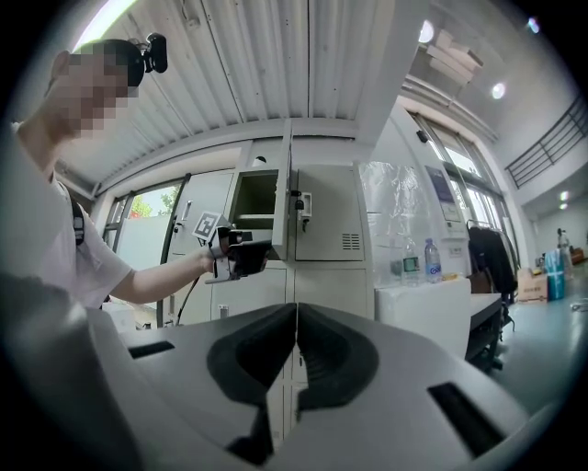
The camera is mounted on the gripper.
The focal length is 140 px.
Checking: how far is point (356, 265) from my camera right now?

18.8 in

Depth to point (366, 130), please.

43.5 in

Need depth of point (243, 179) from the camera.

26.4 in

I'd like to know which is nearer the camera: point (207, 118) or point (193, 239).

point (193, 239)

